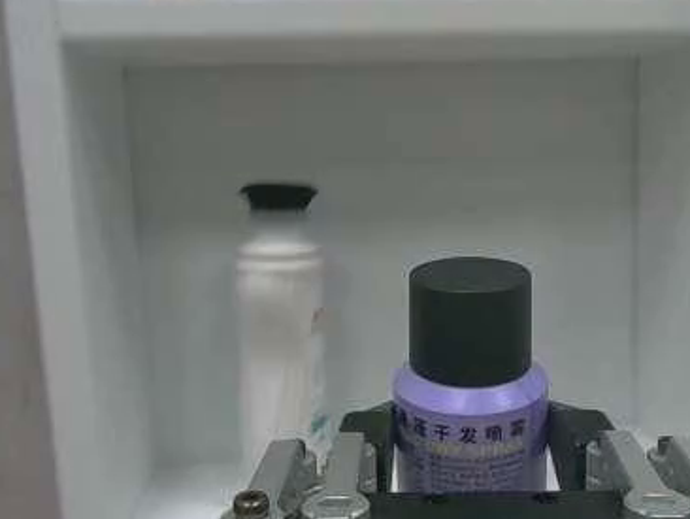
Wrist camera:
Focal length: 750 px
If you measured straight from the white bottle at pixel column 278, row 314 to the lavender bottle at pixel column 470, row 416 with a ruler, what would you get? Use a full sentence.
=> The straight-line distance between the white bottle at pixel column 278, row 314 and the lavender bottle at pixel column 470, row 416 is 149 millimetres.
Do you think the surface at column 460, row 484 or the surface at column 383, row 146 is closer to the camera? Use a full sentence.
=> Out of the surface at column 460, row 484 and the surface at column 383, row 146, closest to the camera is the surface at column 460, row 484.
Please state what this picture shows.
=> The picture shows a gripper around a purple container with a black cap, in front of a pale shelf compartment in which a white bottle stands.
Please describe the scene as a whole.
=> A gripper with black and silver parts is at the bottom of the view, with a purple, black-capped container bearing Chinese text between its jaws. Behind it is a pale, open compartment with a plain back panel. A slightly blurred white bottle with a dark top stands towards the left of the compartment.
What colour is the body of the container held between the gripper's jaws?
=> The body of the container is light purple.
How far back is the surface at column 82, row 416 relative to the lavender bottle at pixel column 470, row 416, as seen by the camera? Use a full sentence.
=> The depth of the surface at column 82, row 416 exceeds that of the lavender bottle at pixel column 470, row 416 by 107 millimetres.
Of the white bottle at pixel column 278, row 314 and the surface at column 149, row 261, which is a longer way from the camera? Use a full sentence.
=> As for the white bottle at pixel column 278, row 314 and the surface at column 149, row 261, the farther away is the surface at column 149, row 261.
